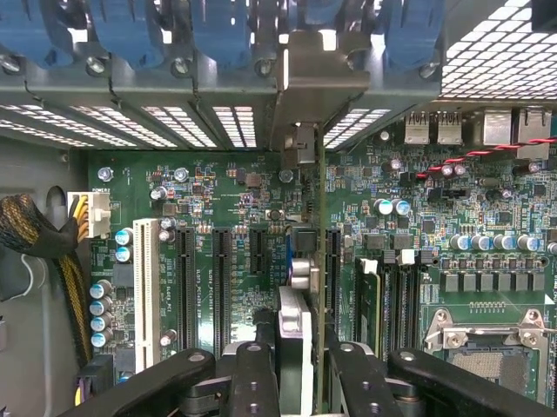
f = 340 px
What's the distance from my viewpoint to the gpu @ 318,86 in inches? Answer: 3.3 inches
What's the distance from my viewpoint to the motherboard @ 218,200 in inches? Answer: 7.6 inches
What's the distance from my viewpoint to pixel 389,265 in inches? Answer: 7.2 inches
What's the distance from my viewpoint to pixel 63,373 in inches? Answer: 7.1 inches
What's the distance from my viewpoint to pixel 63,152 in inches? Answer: 7.0 inches
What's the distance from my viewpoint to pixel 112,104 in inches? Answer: 3.7 inches
